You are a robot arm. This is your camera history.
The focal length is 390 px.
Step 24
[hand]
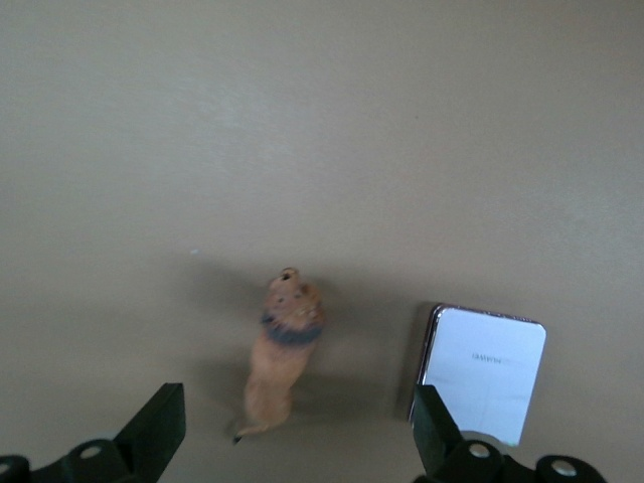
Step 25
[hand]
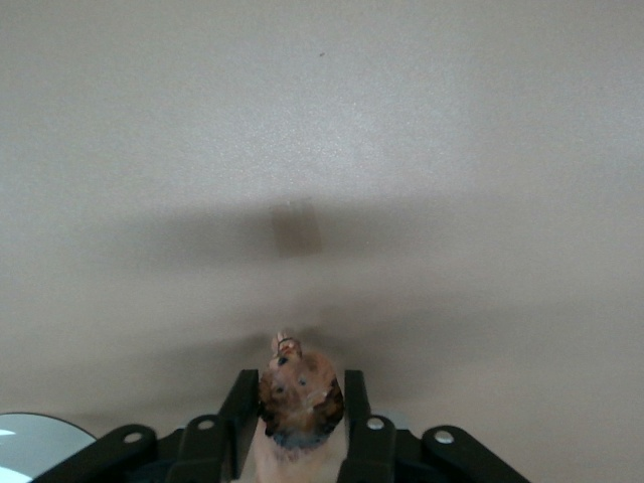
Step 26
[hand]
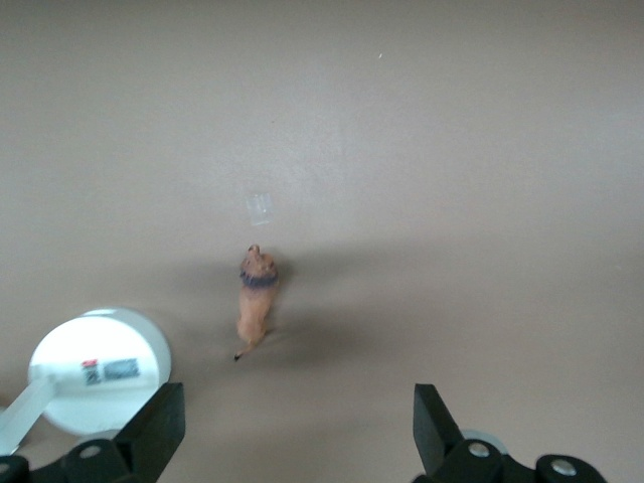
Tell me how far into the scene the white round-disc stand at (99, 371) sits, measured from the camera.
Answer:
37.4cm or so.
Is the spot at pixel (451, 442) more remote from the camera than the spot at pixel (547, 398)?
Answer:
No.
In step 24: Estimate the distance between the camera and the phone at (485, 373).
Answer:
24.9cm.
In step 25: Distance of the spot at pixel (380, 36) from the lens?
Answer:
19.0cm.
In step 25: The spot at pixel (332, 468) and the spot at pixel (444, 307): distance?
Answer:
Close to 10.0cm.
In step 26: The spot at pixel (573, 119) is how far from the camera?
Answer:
Approximately 40.7cm.
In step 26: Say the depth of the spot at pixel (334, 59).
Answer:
Maybe 38.6cm.
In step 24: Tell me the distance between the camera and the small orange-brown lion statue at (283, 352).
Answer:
Maybe 20.9cm.
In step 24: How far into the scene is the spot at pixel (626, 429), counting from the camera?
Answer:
It's roughly 28.1cm from the lens.
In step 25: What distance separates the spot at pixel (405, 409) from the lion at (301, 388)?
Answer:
I get 10.6cm.
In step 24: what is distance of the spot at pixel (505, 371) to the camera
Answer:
Estimated at 25.0cm.
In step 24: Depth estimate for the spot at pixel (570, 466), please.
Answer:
The camera is 9.4cm from the spot at pixel (570, 466).
